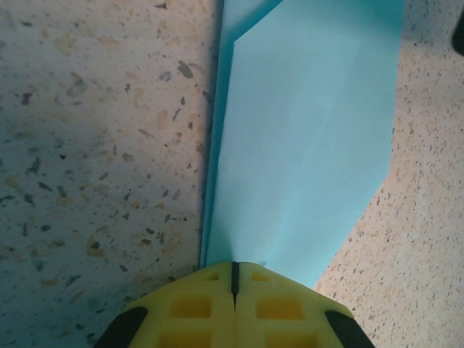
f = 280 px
How far do the fingertips need to slide left or right to match up with the paper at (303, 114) (meters)? Return JSON. Count left as positive.

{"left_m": -0.024}

How far above or below the gripper's pointing line is the paper in the wrist camera image (meters)? Return JSON. Count up as positive.

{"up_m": 0.045}

How deep is the paper relative to the fingertips, in the gripper's pointing direction (meters)? Return JSON.

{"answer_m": 0.035}

